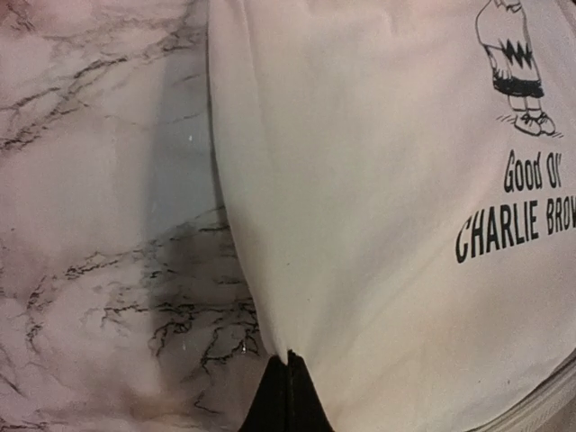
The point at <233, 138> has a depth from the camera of 0.14 meters.
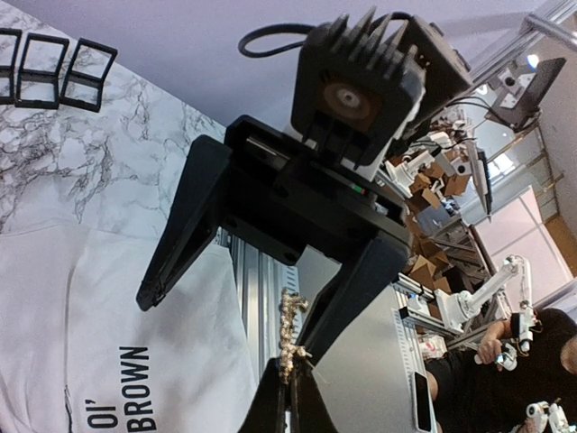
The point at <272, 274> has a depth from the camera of 0.50 meters.
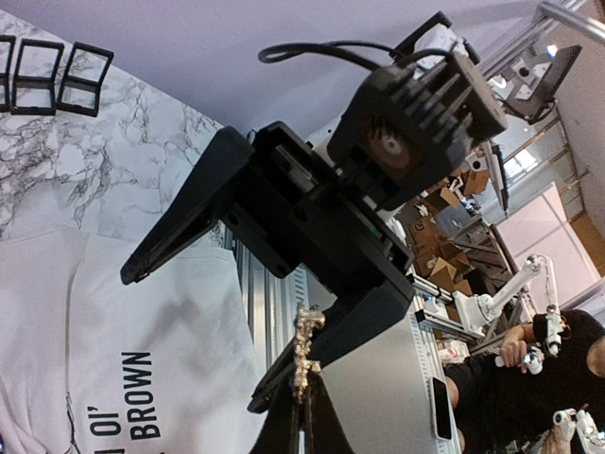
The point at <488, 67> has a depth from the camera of 0.60 meters.
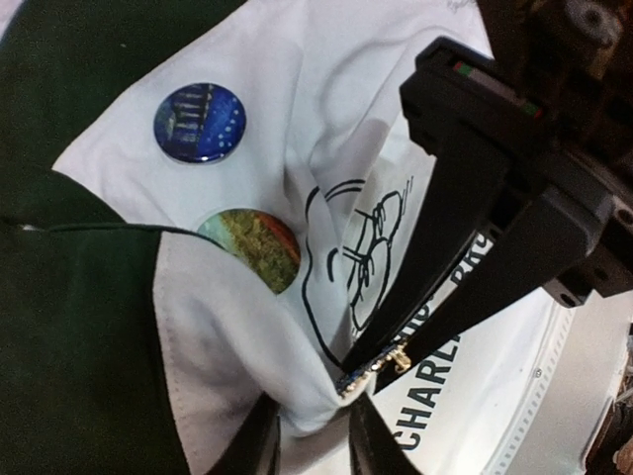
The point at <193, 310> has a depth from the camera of 0.09 meters.
